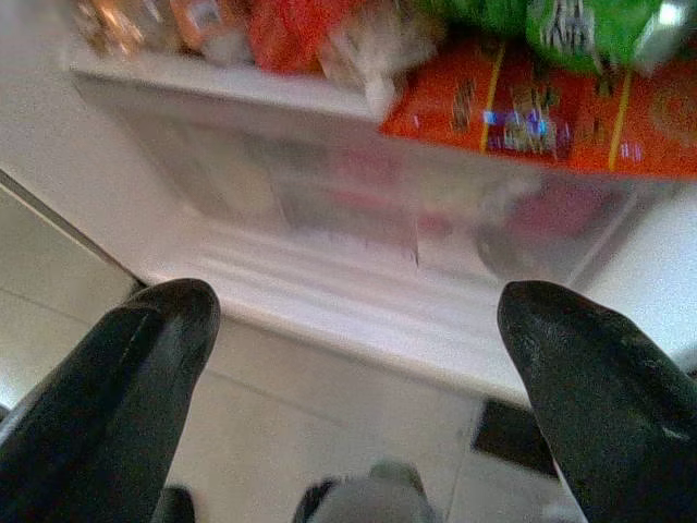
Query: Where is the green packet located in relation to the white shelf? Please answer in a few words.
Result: On the upper shelf
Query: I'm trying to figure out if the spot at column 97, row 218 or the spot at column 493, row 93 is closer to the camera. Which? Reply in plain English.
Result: Comparing the spot at column 97, row 218 and the spot at column 493, row 93, the smaller distance from the camera belongs to the spot at column 493, row 93.
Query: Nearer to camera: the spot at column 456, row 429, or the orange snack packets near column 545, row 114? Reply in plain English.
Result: Of the spot at column 456, row 429 and the orange snack packets near column 545, row 114, the shallower in depth is the orange snack packets near column 545, row 114.
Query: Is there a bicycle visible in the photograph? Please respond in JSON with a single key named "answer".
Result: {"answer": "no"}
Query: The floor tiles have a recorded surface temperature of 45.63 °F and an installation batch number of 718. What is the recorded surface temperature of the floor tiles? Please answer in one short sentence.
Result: The recorded surface temperature of the floor tiles is 45.63 °F.
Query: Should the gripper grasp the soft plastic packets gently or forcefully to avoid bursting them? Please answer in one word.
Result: Gently
